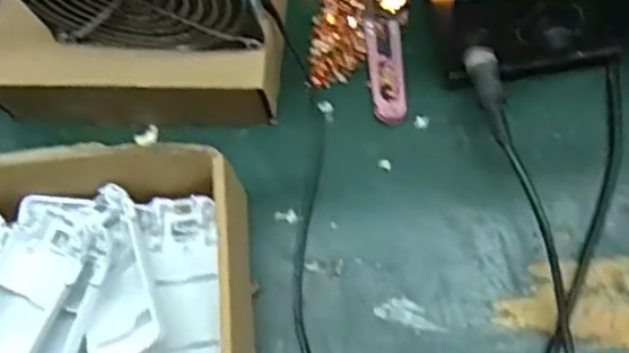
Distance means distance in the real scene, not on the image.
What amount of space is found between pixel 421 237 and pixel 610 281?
0.352ft

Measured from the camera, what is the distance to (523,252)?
414mm

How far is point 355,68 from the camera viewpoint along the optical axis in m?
0.45

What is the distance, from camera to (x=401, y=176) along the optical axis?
0.43 meters

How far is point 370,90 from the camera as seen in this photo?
0.44m

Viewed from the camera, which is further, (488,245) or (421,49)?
(421,49)

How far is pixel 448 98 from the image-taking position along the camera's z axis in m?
0.45

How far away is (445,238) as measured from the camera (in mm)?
419

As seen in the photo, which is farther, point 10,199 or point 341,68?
point 341,68

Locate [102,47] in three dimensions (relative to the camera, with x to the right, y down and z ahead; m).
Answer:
(-0.118, -0.073, 0.422)

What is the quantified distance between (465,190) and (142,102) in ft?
0.65

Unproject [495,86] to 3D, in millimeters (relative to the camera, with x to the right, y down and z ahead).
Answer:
(101, -51, 399)

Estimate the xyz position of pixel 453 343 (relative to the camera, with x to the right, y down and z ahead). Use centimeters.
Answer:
(7.7, 9.0, 40.2)

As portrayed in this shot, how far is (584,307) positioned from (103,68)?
0.30m

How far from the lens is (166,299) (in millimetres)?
393

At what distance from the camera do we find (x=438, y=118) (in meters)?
0.44

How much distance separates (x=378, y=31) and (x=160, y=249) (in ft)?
0.61

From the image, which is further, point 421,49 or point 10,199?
point 421,49

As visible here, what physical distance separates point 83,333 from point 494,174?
0.779ft

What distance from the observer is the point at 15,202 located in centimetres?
41.0

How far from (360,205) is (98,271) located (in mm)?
146
